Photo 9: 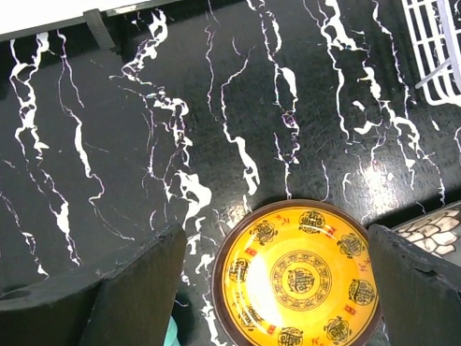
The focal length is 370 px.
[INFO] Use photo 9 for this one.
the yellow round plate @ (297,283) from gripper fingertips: 19.0cm
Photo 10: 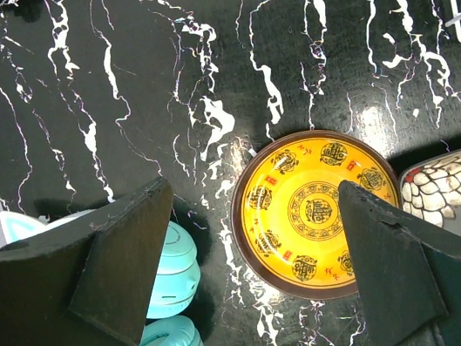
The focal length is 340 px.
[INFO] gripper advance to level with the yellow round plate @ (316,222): 6.3cm
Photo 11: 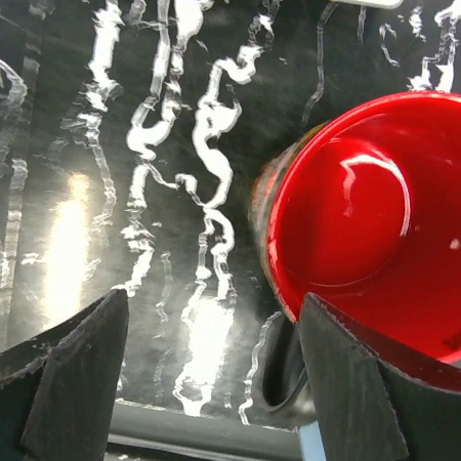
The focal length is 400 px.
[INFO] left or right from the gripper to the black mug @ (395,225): right
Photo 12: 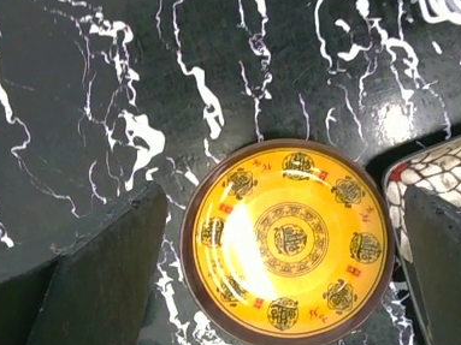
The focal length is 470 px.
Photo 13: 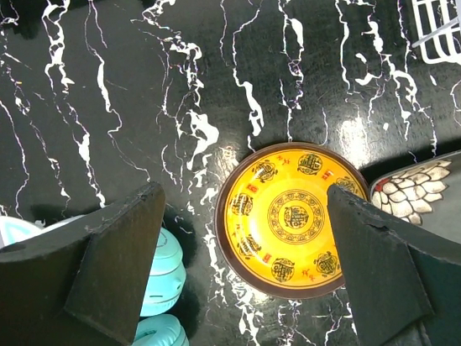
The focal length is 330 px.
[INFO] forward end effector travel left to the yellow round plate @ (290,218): 7.2cm
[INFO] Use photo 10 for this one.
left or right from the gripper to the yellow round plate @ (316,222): right
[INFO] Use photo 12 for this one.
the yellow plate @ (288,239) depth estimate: 34.0cm
